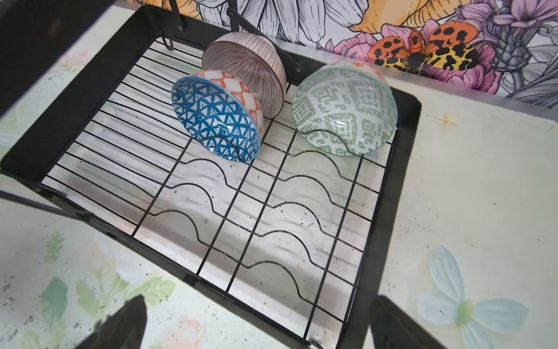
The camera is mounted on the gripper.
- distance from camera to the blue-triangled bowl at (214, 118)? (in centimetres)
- The z-distance from the camera to the blue-triangled bowl at (214, 118) is 30.6 cm.
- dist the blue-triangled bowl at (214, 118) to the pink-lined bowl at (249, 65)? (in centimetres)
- A straight line from the blue-triangled bowl at (214, 118) to the pink-lined bowl at (249, 65) would be 8.5 cm long.
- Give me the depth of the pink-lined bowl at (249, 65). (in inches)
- Relative to the camera, the pink-lined bowl at (249, 65) sits at a depth of 12.4 in.
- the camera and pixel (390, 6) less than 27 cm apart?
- No
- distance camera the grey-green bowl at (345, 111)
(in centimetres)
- Relative to the camera, the grey-green bowl at (345, 111) sits at a depth of 31.9 cm.
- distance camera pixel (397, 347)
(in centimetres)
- The z-distance from the camera to pixel (397, 347) is 7.7 cm.
